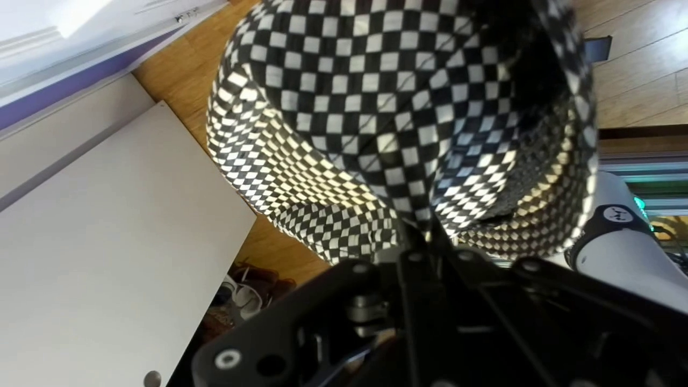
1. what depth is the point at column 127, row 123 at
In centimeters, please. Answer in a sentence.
In camera coordinates, the point at column 127, row 123 has a depth of 149.1 centimeters.
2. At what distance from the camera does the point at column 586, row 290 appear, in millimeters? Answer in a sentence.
From the viewpoint of this photo, the point at column 586, row 290 is 108 millimeters away.
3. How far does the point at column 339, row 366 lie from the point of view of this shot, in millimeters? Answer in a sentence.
The estimated depth of the point at column 339, row 366 from the camera is 114 millimeters.
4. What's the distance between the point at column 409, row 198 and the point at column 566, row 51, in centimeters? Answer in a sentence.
Between the point at column 409, row 198 and the point at column 566, row 51, the distance is 6.3 centimeters.
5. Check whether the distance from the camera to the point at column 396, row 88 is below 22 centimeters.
Yes.
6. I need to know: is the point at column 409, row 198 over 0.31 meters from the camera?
No.
